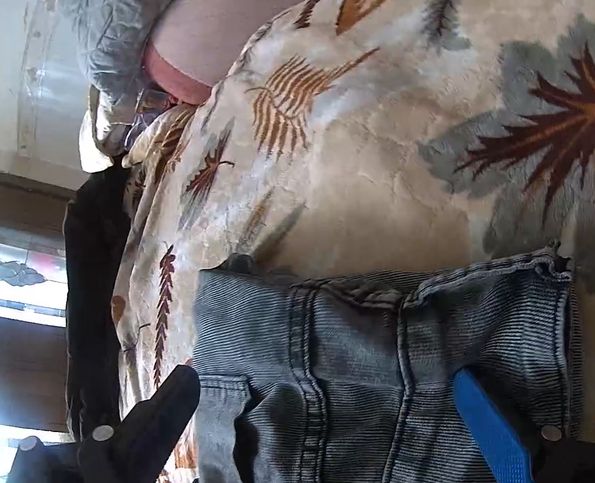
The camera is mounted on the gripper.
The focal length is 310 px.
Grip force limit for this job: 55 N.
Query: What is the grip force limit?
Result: 55 N
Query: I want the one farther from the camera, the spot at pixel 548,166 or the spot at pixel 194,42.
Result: The spot at pixel 194,42 is further away.
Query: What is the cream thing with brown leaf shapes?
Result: It is a patterned blanket or bed cover.
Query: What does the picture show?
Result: A gripper is reaching toward a folded piece of grey denim-like clothing lying on a leaf-patterned bed cover.
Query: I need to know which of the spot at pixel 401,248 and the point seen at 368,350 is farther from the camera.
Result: the spot at pixel 401,248
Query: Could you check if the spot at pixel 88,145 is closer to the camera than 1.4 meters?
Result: Yes.
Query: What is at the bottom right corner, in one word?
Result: Gripper
